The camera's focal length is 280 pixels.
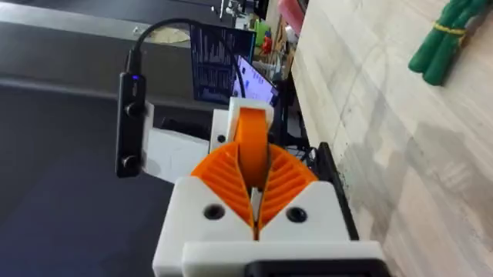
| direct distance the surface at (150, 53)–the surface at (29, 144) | 3.2 feet |
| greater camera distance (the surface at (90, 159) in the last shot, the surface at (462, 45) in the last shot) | the surface at (90, 159) in the last shot |
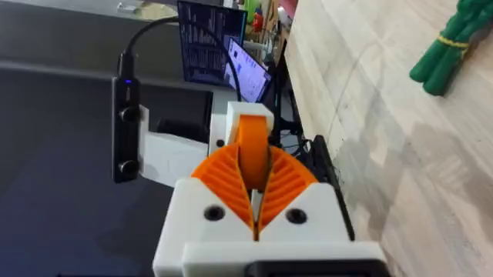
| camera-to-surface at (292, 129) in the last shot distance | 2.8 feet |
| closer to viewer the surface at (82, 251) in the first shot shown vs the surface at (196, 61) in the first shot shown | the surface at (196, 61) in the first shot shown |
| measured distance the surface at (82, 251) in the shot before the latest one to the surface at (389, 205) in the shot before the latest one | 5.6 feet |
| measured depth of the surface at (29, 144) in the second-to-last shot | 6.0 feet |
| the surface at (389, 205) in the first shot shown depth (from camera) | 0.9 feet |
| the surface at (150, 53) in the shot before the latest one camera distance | 6.3 feet |
